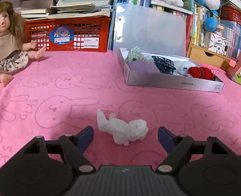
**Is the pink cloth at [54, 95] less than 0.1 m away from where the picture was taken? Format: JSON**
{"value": false}

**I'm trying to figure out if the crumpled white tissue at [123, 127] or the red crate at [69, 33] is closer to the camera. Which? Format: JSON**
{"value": "crumpled white tissue"}

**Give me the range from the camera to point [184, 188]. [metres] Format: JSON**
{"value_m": 0.042}

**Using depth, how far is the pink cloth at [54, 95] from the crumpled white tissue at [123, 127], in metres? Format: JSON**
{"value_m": 0.154}

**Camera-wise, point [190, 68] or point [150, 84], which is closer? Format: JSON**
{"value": "point [150, 84]"}

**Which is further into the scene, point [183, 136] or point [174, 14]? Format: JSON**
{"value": "point [174, 14]"}

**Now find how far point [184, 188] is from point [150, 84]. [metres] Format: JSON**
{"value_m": 0.258}

